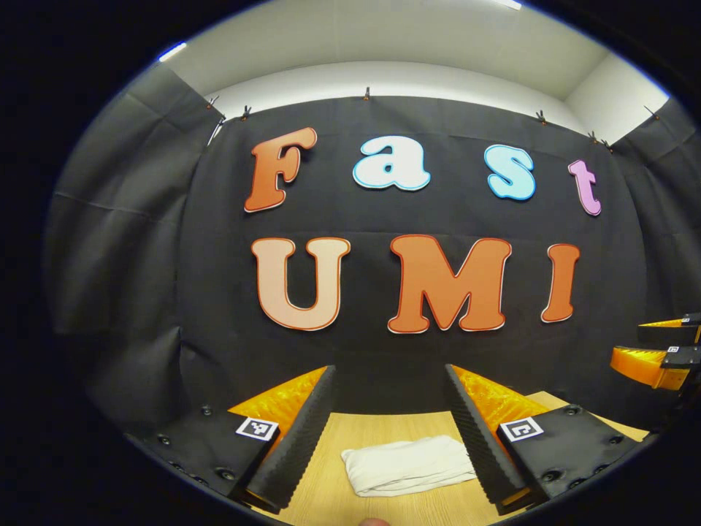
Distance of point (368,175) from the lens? Around 66.6 centimeters.
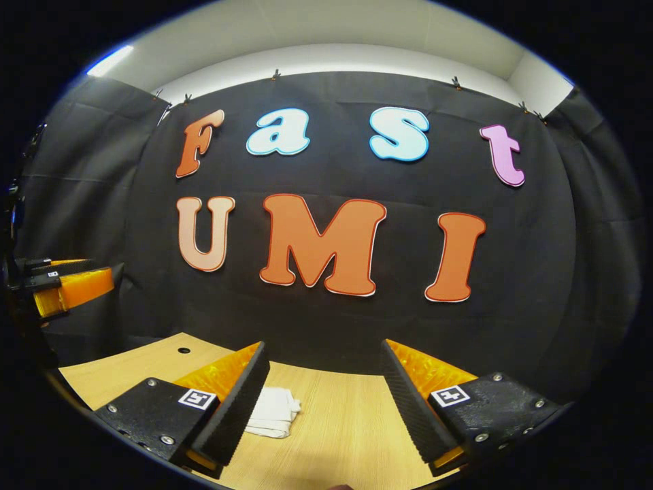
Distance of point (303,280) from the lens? Around 69.2 centimeters.
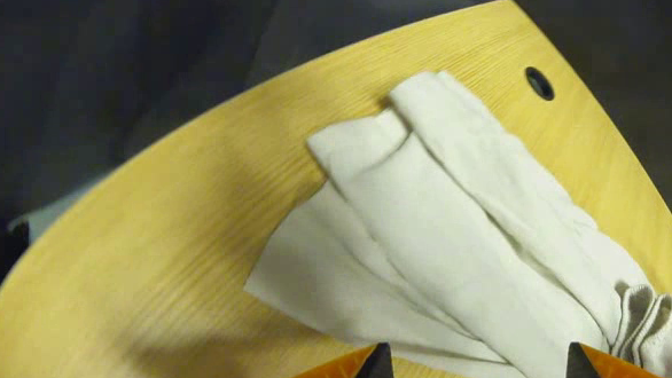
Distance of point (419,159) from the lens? Around 25.9 centimeters.
